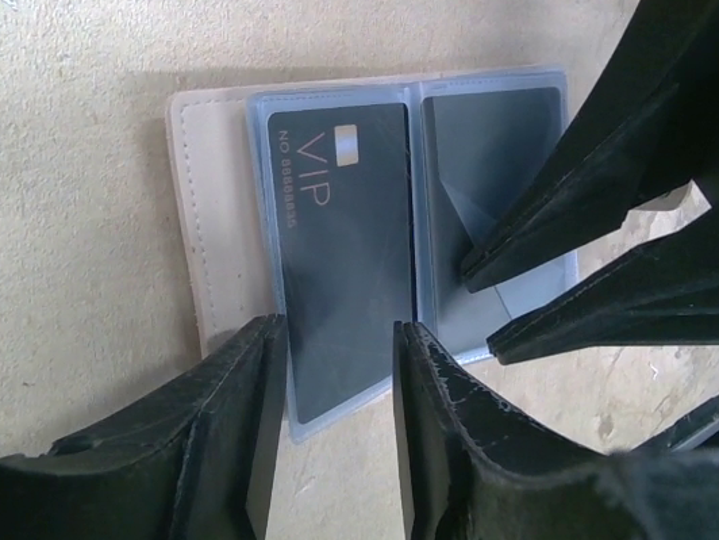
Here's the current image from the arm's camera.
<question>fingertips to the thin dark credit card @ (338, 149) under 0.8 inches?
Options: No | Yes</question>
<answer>No</answer>
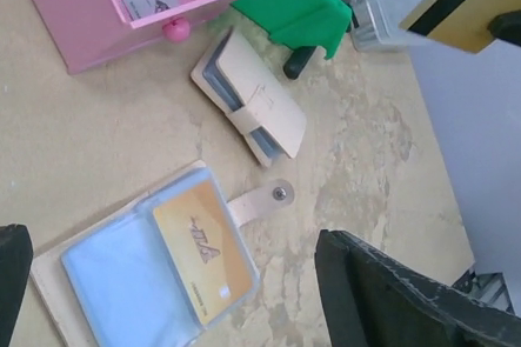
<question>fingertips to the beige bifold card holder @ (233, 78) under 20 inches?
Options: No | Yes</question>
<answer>Yes</answer>
